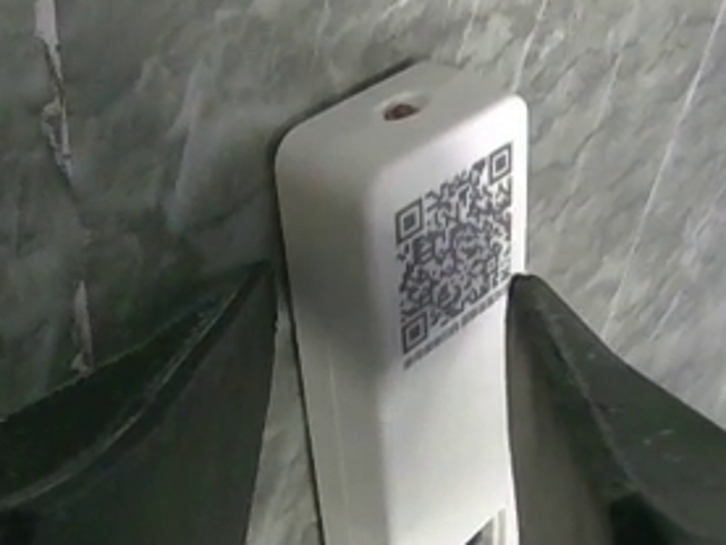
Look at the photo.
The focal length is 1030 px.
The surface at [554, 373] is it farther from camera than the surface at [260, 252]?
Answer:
No.
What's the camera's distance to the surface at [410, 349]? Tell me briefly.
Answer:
15.3cm, roughly.
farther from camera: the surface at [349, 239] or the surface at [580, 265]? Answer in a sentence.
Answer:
The surface at [580, 265] is further away.
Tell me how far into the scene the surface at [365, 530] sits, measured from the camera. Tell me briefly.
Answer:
Depth: 17.8cm.
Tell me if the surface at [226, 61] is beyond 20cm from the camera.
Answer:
No.
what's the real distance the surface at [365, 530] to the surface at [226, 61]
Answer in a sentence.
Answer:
It's about 8.6cm.
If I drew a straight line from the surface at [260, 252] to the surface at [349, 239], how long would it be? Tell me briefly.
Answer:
Looks like 1.9cm.
